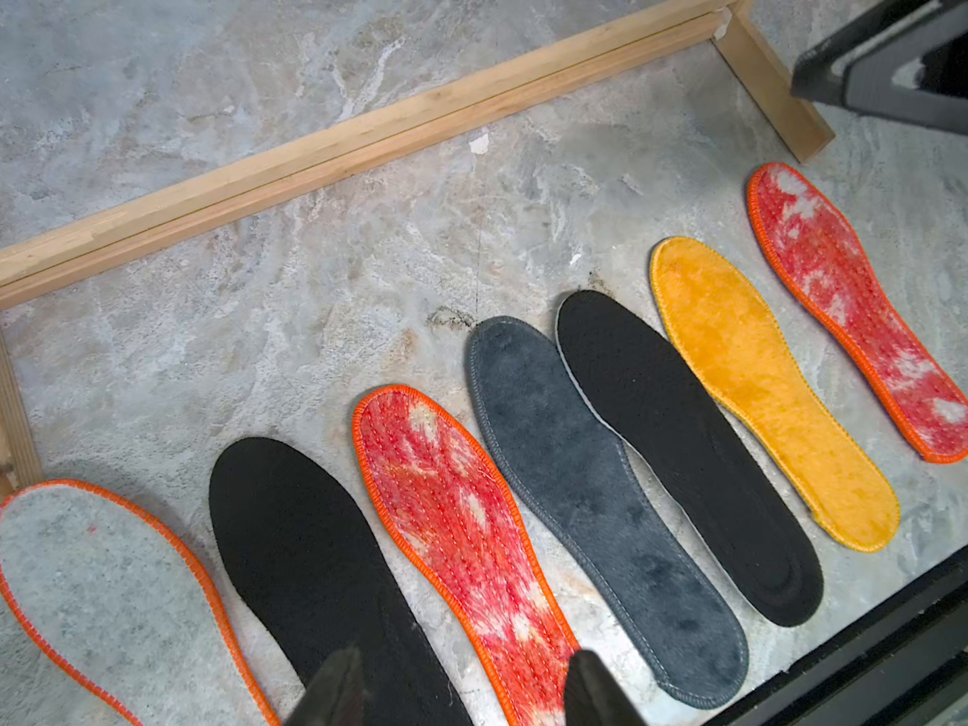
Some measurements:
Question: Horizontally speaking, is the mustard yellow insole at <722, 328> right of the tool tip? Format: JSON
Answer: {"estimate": true}

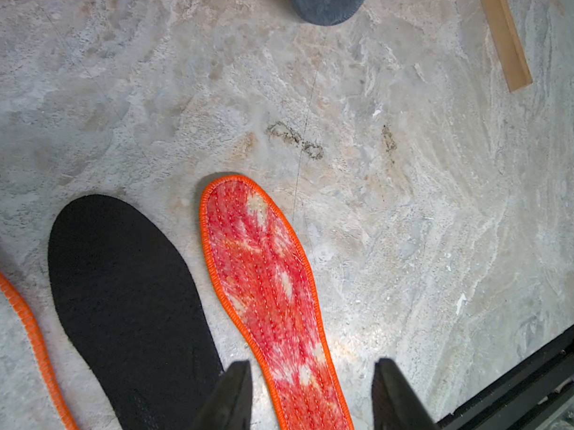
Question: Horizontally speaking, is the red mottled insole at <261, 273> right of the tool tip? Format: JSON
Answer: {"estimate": false}

